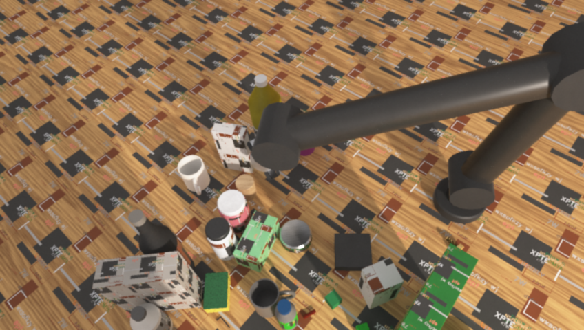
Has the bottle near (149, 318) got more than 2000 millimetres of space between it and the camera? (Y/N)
N.
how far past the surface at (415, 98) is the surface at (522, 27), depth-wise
750 millimetres.
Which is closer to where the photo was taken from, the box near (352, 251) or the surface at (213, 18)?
The box near (352, 251).
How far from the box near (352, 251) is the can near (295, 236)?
149 millimetres.
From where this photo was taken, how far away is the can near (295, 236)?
1036 millimetres.
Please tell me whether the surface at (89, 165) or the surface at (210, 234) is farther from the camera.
The surface at (89, 165).
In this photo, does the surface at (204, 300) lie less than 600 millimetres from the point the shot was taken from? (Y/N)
N.
